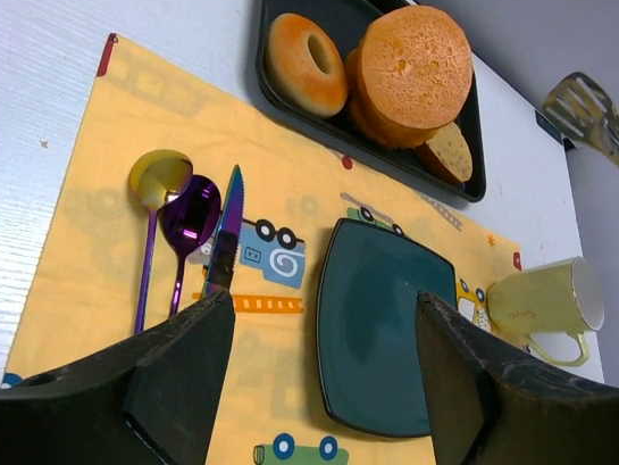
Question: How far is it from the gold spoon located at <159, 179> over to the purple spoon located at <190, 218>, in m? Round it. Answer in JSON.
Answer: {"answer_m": 0.03}

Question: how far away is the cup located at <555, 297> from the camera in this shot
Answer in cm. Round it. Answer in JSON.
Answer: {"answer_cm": 48}

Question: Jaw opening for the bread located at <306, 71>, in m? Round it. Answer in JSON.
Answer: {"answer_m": 0.09}

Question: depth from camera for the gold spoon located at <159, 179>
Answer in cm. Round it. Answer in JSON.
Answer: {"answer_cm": 29}

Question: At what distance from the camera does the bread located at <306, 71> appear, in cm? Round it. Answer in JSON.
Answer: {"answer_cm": 39}

